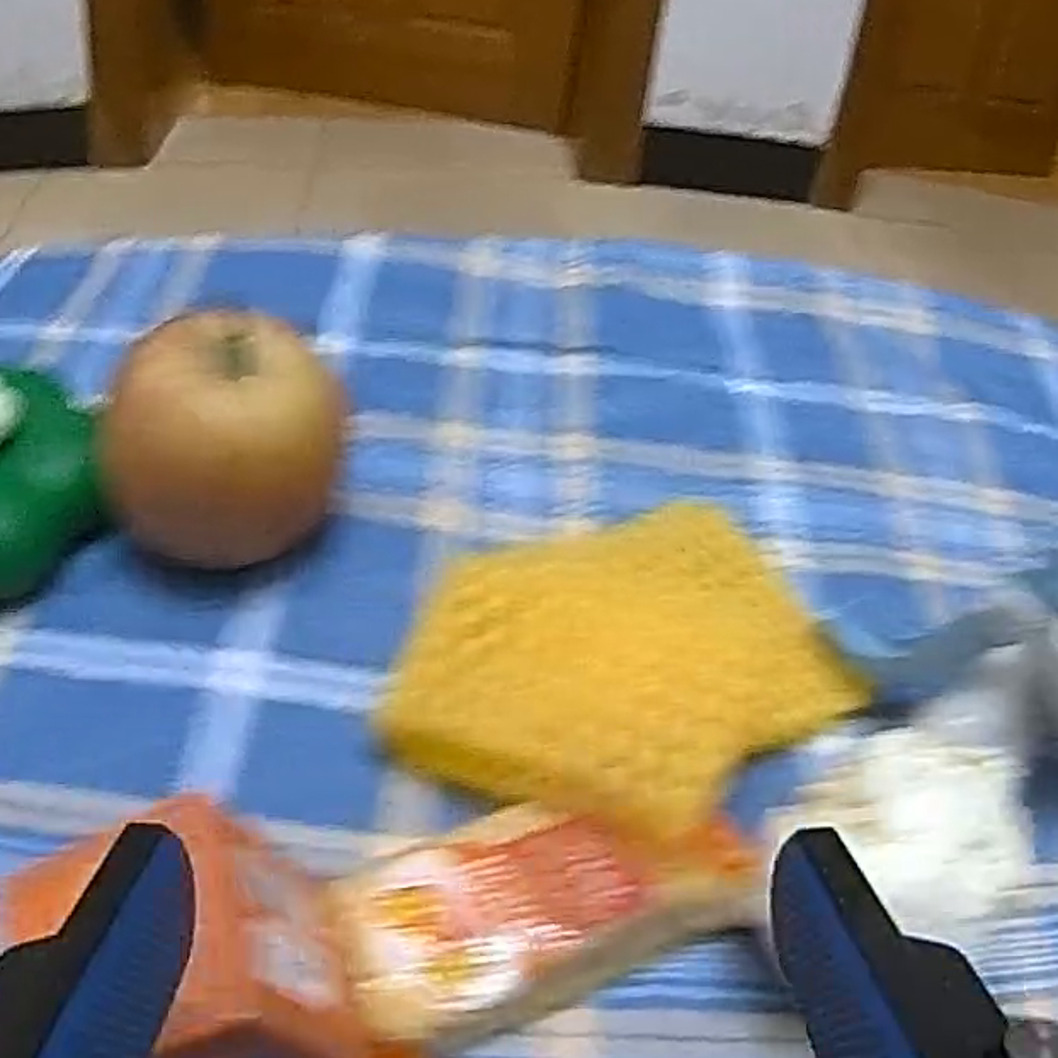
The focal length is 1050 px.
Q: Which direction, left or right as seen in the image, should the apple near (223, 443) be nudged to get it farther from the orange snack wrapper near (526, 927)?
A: left
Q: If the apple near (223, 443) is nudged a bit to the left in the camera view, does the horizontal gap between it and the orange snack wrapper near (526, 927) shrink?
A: no
